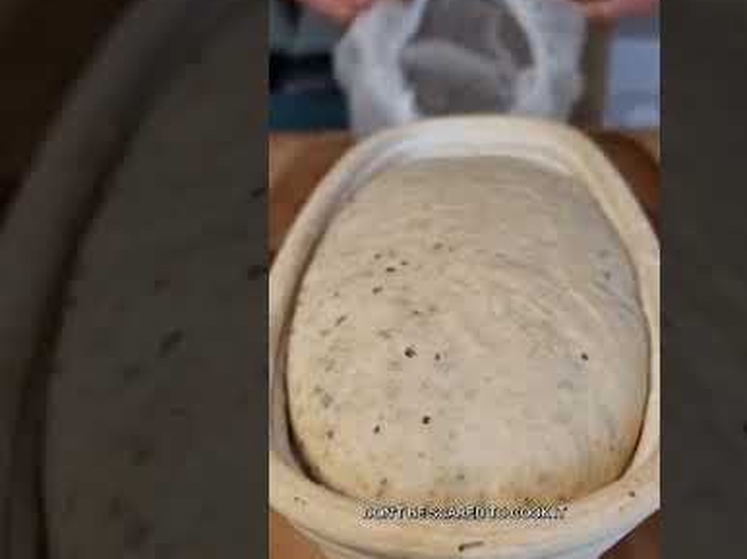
(1) What's the z-distance of the oval proofing basket from the camera? Round it. Use a full sentence.
Solution: In camera coordinates, the oval proofing basket has a depth of 50cm.
(2) In this picture, how far from the camera is the olive oil sourdough dough seen at column 467, row 339? Round it. Use a full sentence.
Solution: Seen from the camera, the olive oil sourdough dough seen at column 467, row 339 lies at a depth of 57cm.
(3) Would the olive oil sourdough dough seen at column 467, row 339 make it through a 8cm-wide passage?
Solution: No
